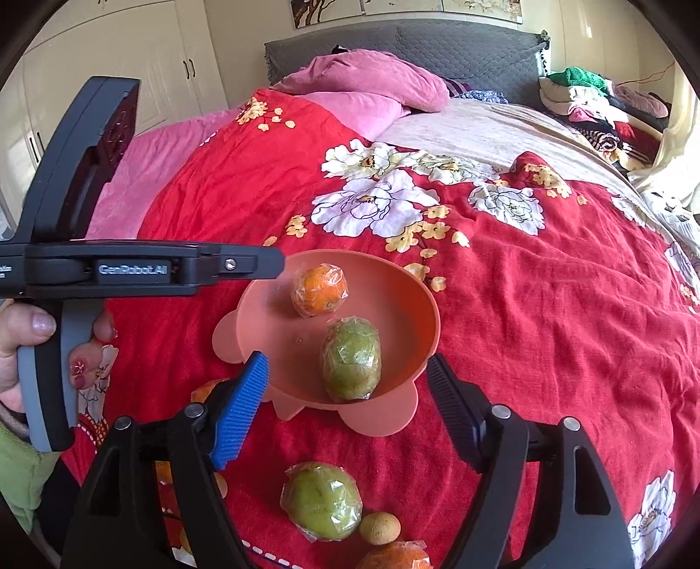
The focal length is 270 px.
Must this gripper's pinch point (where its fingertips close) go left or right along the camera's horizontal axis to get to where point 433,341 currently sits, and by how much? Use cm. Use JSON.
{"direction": "right", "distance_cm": 5.7}

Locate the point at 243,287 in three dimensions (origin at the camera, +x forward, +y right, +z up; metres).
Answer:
(0.247, -0.099, 0.002)

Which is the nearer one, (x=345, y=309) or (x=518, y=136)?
(x=345, y=309)

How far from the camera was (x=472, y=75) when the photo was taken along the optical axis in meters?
1.199

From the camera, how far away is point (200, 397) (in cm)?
15.3

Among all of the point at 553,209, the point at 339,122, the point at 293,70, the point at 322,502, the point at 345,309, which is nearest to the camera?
the point at 322,502

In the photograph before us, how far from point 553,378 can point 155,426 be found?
22.4 cm

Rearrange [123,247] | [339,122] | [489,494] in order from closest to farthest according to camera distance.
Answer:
[489,494] < [123,247] < [339,122]

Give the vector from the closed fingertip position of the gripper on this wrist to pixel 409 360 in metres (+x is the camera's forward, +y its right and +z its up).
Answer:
(0.043, 0.041, -0.011)

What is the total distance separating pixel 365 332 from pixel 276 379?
7.3 centimetres

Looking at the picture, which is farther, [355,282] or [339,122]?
[339,122]

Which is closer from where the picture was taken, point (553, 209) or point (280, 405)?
point (280, 405)

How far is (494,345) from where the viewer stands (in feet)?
0.570

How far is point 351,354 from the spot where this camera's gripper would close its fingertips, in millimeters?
23

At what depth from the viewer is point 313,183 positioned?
39.5 cm

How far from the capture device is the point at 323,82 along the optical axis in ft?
2.079

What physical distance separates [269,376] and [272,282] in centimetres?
8.8

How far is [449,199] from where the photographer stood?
0.319m

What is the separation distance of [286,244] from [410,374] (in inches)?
7.34

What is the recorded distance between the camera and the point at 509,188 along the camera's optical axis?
0.291m

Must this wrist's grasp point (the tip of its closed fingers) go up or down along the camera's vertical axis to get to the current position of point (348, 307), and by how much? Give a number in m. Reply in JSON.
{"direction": "up", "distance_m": 0.021}

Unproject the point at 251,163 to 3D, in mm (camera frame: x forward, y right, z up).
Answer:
(353, -143, 188)

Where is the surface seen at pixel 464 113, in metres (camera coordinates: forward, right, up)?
(0.827, 0.470, 0.701)

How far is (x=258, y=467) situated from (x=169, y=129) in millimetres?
535

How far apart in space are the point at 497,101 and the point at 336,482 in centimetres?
183.9

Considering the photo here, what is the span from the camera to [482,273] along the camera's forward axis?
0.217m

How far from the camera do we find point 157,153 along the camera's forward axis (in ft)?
1.069
